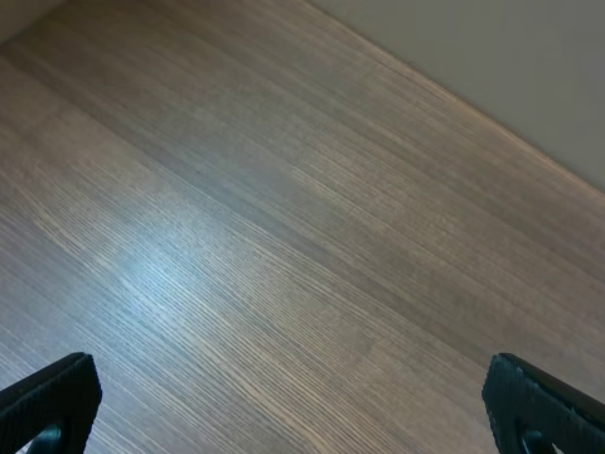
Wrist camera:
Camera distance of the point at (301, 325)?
~34.5 centimetres.
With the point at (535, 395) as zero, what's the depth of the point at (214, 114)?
~33.6 centimetres.
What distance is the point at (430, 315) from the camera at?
~36.2 centimetres.
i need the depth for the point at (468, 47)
~41.2 centimetres.
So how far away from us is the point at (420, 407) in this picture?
~33.2 centimetres.
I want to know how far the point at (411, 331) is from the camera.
~35.5 centimetres.
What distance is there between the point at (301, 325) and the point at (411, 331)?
~9.6 centimetres.
